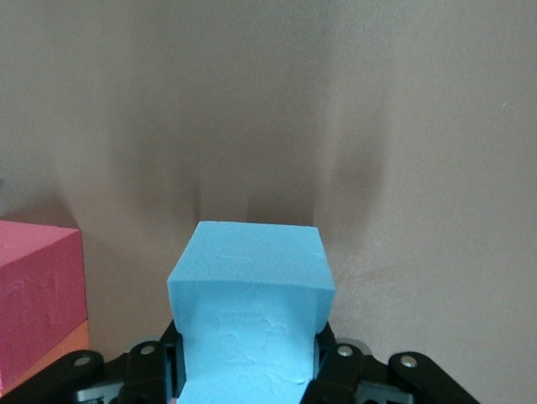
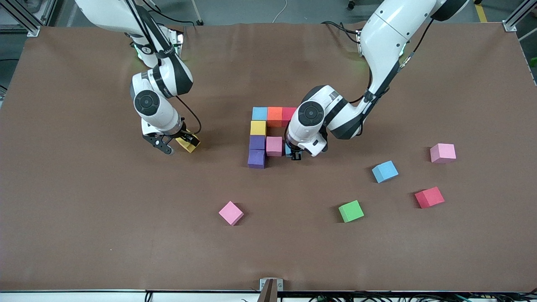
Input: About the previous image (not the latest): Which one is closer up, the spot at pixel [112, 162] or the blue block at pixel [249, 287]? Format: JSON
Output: {"answer": "blue block at pixel [249, 287]"}
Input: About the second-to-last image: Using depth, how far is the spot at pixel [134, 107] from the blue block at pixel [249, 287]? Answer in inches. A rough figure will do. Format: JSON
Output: {"answer_in": 5}
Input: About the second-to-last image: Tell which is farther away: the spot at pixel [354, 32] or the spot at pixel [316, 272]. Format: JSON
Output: {"answer": "spot at pixel [354, 32]"}
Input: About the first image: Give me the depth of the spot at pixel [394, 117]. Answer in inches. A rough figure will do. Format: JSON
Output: {"answer_in": 7}
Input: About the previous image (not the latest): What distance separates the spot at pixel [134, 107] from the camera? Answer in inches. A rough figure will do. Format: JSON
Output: {"answer_in": 7}
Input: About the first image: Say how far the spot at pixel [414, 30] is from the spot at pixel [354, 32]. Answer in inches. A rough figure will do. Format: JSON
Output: {"answer_in": 1}
